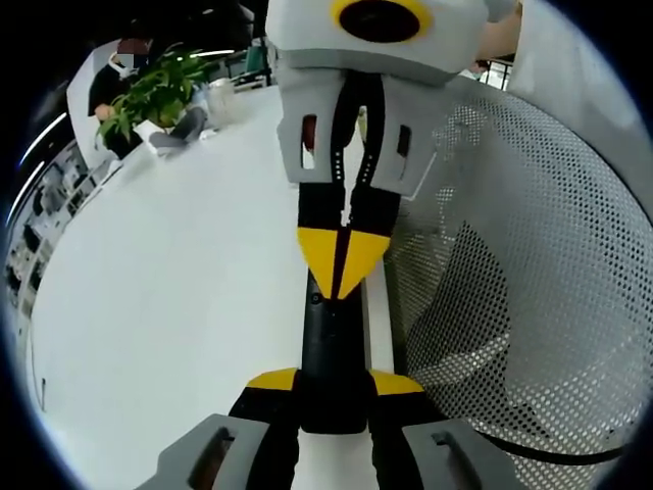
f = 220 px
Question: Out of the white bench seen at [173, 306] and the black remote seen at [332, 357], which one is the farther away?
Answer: The white bench

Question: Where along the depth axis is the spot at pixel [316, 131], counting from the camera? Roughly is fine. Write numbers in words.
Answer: Nine centimetres

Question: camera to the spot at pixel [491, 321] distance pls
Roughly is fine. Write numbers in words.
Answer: Thirteen centimetres

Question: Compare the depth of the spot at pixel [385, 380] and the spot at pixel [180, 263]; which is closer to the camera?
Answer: The spot at pixel [385, 380]

